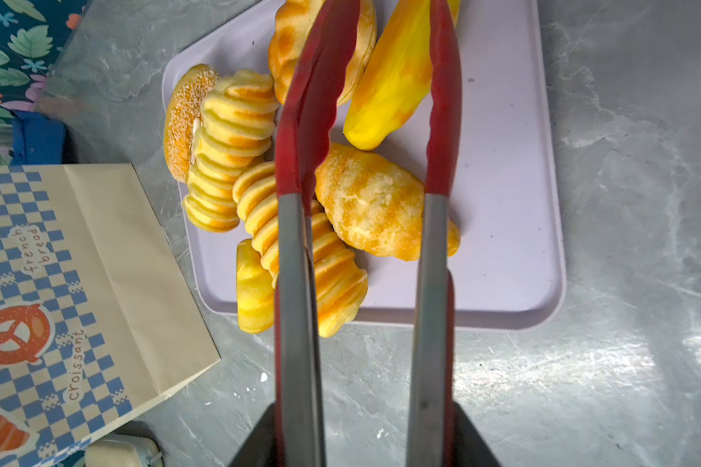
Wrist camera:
- As seen from the camera, a string stretched from the gripper to the sugar-crusted oval bun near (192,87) would run in which direction, left or right?
- left
- Could a small rightward step, from the camera's view, help line the gripper up with the sugar-crusted oval bun?
- no
